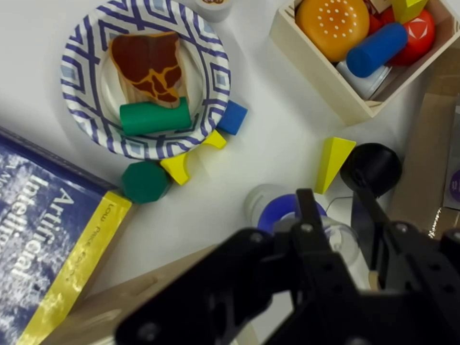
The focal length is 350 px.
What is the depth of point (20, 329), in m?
0.293
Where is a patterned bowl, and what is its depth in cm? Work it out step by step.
Position in the image: (79, 86)
Endpoints: (61, 80), (231, 80)
Size in pixels = 231 - 61 = 170 px
Physical size ~ 14.9 cm
Depth = focal length * physical size / size in pixels = 350 * 14.9 / 170 = 30.7 cm
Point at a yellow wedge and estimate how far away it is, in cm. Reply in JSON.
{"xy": [334, 163], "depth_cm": 36.4}
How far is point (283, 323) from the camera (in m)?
0.087
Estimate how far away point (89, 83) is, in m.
0.331
